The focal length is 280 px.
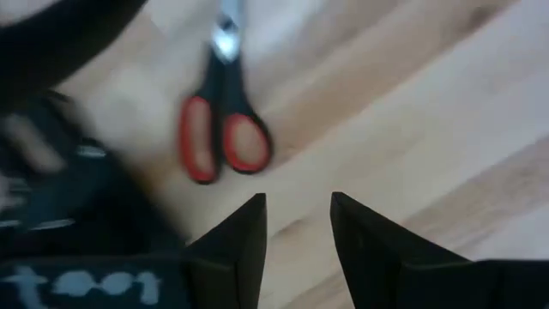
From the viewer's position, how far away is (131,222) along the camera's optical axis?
0.717 ft

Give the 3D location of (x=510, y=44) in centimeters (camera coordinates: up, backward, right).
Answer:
(7.7, -18.8, 16.0)

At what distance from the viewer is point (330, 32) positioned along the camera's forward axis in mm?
197

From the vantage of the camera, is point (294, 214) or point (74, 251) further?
point (294, 214)

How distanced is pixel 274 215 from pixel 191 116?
10.5 centimetres

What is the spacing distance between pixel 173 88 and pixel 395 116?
171 millimetres

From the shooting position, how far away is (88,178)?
0.220 meters

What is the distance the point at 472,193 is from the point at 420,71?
0.103 m

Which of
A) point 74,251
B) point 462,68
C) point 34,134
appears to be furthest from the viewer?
point 34,134

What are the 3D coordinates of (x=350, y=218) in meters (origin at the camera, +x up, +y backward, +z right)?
(-0.019, -0.085, 0.023)

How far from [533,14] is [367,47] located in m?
0.108

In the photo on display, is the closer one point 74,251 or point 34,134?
point 74,251

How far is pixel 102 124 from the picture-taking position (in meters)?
0.228

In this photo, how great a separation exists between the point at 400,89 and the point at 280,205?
5.01 inches

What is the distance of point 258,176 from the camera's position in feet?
0.740

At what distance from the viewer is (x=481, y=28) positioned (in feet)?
0.616

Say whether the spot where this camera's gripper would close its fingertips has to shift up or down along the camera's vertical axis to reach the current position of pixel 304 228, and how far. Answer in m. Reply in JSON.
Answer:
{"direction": "down", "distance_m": 0.040}

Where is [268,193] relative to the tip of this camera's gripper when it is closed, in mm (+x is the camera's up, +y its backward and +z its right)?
(-10, -119, -16)

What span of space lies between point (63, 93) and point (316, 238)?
0.790 ft

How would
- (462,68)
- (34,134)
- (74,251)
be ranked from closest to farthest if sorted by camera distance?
(74,251) → (462,68) → (34,134)

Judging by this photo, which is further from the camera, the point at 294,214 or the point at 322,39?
the point at 294,214

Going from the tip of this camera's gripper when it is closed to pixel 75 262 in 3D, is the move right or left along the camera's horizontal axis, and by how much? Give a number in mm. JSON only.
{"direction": "left", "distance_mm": 37}

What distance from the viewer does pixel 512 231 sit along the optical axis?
8.52 inches

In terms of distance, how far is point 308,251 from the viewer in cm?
23.7

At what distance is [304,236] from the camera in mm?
234

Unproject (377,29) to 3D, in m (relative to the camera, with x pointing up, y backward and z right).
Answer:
(0.090, -0.194, 0.071)

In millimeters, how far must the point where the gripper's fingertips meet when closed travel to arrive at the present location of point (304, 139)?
112
